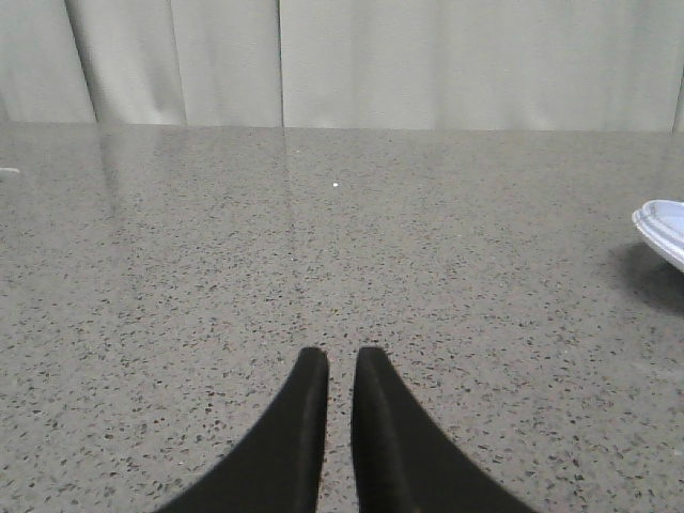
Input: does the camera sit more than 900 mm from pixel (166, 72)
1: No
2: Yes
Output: 1
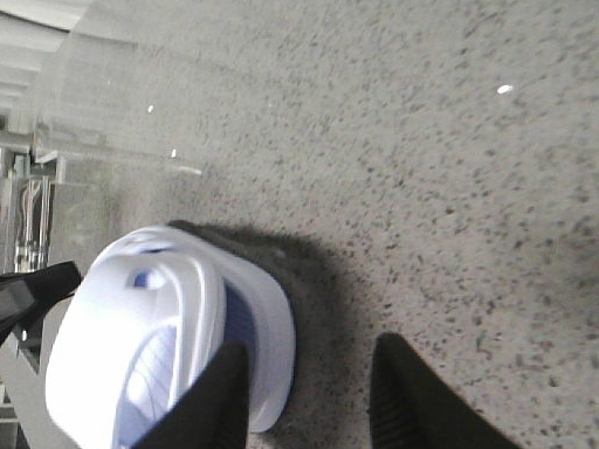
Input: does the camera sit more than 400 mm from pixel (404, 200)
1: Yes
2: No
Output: 2
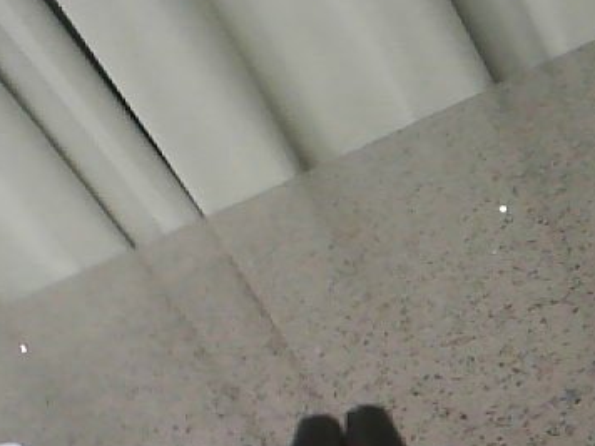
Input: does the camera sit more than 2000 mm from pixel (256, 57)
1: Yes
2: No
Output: 2
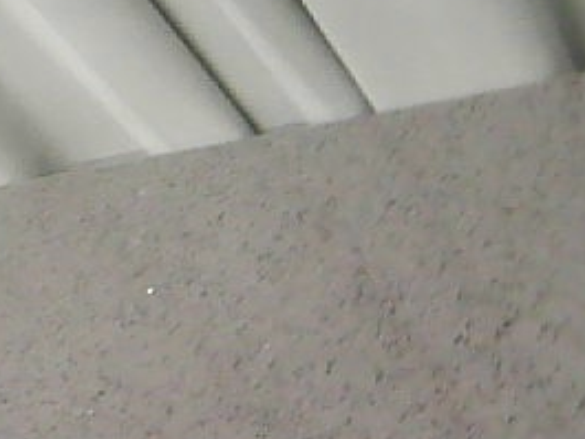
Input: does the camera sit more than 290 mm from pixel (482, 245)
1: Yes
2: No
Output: 1
